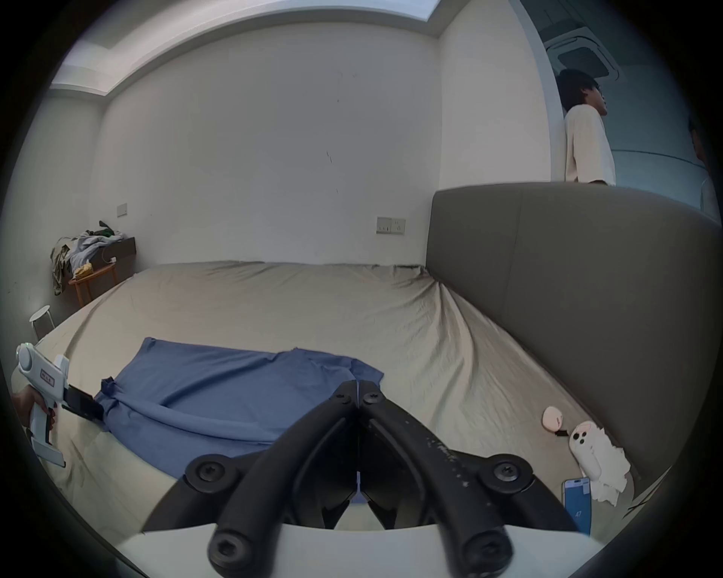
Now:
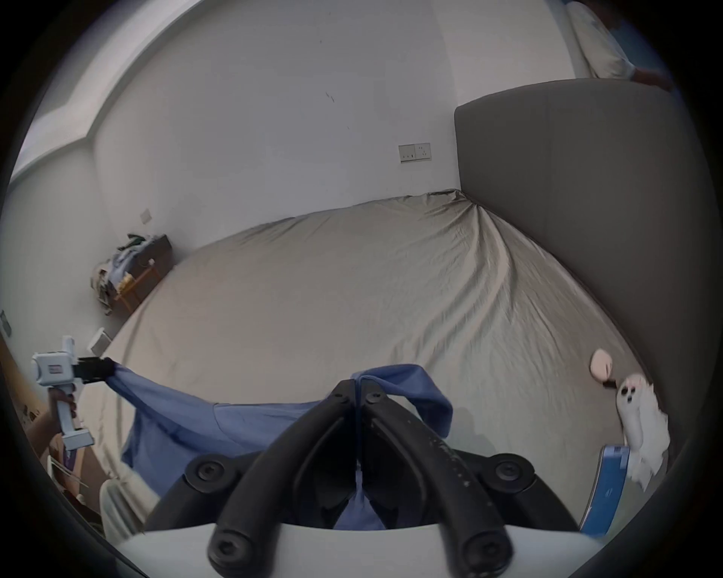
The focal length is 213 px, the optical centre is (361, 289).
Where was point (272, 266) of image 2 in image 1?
[240, 307]
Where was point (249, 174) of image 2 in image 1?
[233, 207]
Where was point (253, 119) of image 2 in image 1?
[254, 154]
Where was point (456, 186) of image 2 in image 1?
[422, 263]
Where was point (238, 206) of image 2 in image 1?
[213, 234]
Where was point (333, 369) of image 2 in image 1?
hidden
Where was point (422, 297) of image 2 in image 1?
[390, 362]
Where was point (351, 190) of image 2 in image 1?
[324, 249]
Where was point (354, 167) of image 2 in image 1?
[333, 228]
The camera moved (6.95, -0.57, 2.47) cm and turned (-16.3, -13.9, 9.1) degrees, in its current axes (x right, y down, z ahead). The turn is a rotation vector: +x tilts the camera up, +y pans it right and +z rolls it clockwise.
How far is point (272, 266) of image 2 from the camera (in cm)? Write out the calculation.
In image 1: (240, 307)
Lens distortion: too large to triangulate
Depth by eye: about 72.9 cm
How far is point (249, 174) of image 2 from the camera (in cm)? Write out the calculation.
In image 1: (233, 207)
Lens distortion: too large to triangulate
Depth by eye: about 106.5 cm
